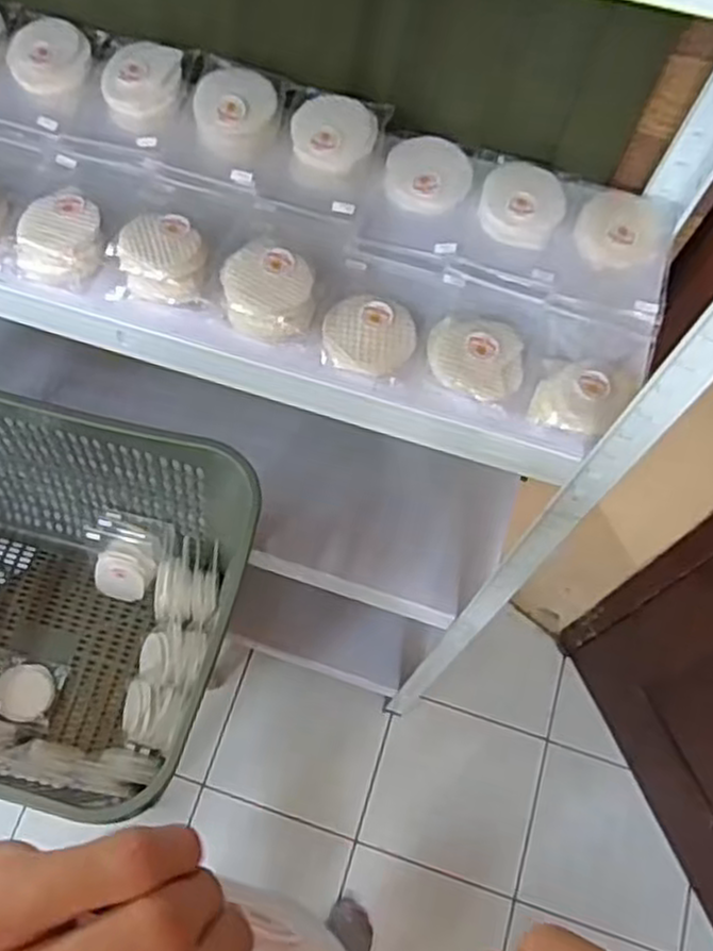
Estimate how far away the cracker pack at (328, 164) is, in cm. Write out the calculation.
Edge pixels: (350, 95), (309, 214)
Real span ~ 11.8 cm
Span in the image = sqrt((350 - 309)**2 + (214 - 95)**2) = 126 px
Focal length ~ 790 px
Distance = focal length * real span / span in the image = 790 * 11.8 / 126 = 74.0 cm
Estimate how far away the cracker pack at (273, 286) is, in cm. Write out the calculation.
Edge pixels: (266, 243), (267, 342)
Real span ~ 8.6 cm
Span in the image = sqrt((267 - 266)**2 + (342 - 243)**2) = 99 px
Distance = focal length * real span / span in the image = 790 * 8.6 / 99 = 68.6 cm
